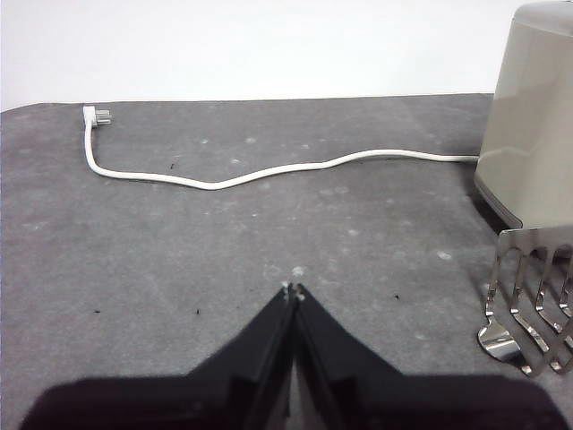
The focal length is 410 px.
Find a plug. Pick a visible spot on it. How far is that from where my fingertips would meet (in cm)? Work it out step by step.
Where the fingertips would meet: pixel (292, 297), depth ~ 13.3 cm
Plug: pixel (94, 116), depth ~ 60.2 cm
Ahead = object depth - fingertip depth = 60.2 - 13.3 = 46.9 cm
Right of the fingertips ~ -29.2 cm
Down from the fingertips ~ -17.2 cm
Straight-line distance = sqrt(ahead**2 + right**2 + down**2) = sqrt(46.9**2 + (-29.2)**2 + (-17.2)**2) = 57.9 cm
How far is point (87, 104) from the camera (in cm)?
71.8
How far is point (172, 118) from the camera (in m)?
0.646
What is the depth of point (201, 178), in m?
0.468
